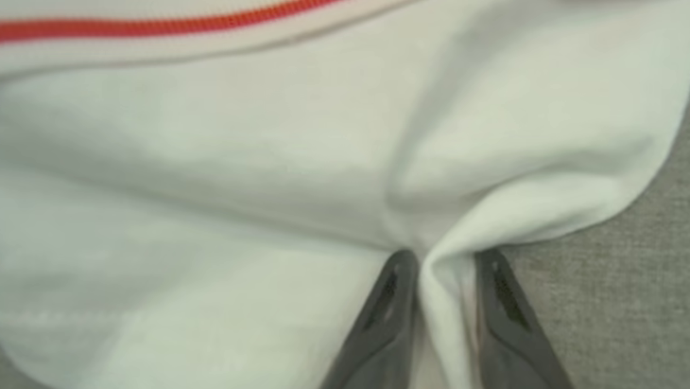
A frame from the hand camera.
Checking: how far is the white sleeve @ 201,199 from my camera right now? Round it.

~9 cm

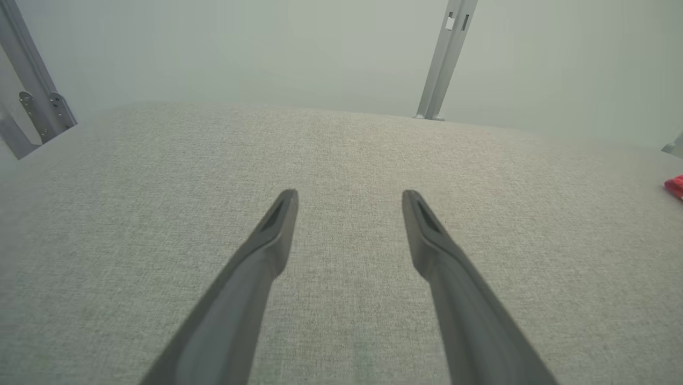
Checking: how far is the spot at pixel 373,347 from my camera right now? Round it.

~15 cm

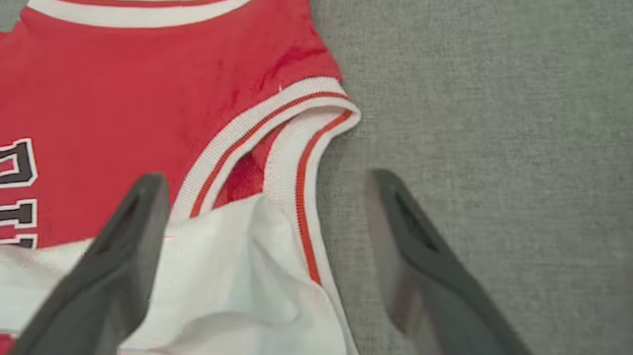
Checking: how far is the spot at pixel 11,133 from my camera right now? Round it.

~22 cm

